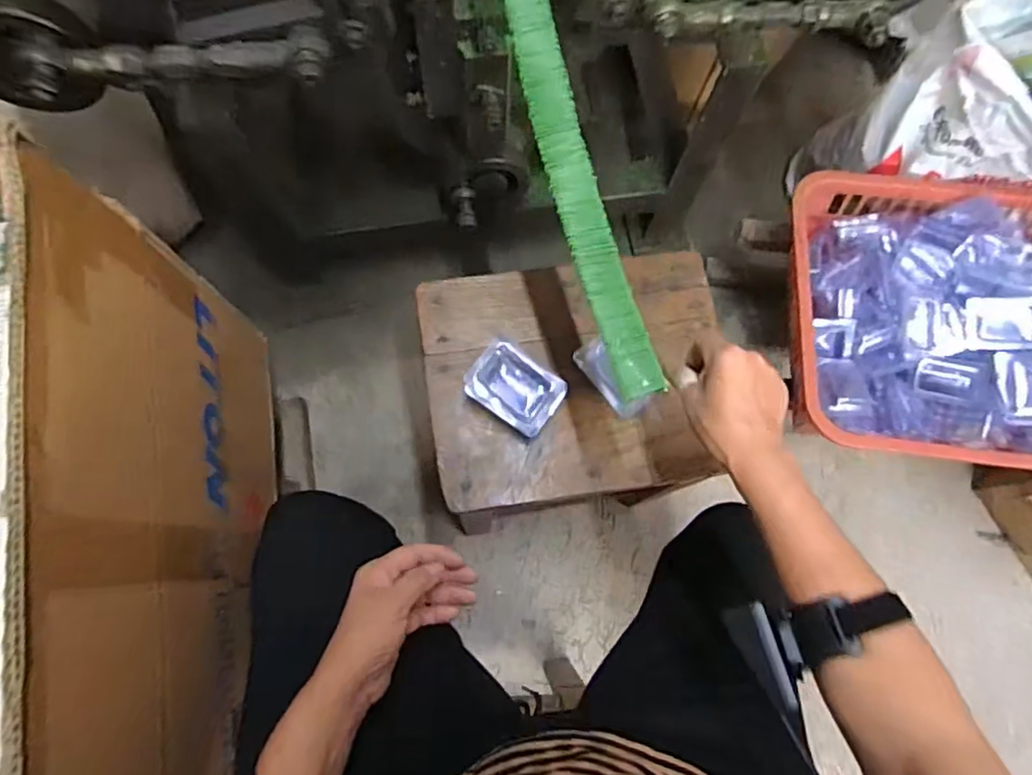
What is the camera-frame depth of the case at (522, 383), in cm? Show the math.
Edge pixels: (476, 359), (553, 415)
Actual span across the view ~ 9.4 cm
Span in the image = sqrt((553 - 476)**2 + (415 - 359)**2) = 95 px
Focal length ~ 630 px
Depth = focal length * actual span / span in the image = 630 * 9.4 / 95 = 62.3 cm
